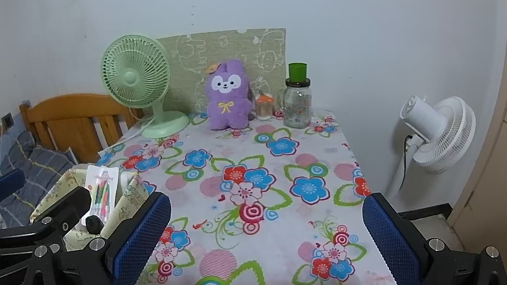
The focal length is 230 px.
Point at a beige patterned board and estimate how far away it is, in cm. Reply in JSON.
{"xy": [260, 47], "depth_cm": 72.2}
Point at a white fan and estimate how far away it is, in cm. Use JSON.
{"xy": [442, 127], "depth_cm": 60.4}
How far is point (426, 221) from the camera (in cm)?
108.9
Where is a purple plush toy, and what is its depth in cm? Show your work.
Pixel: (229, 107)
Edges: (207, 95), (247, 93)
Span in the image = sqrt((247 - 207)^2 + (95 - 93)^2) = 40 px
True span ≈ 12.4 cm
Depth = focal length * true span / span in the image = 230 * 12.4 / 40 = 71.3 cm
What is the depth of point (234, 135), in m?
0.67
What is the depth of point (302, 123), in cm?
68.0
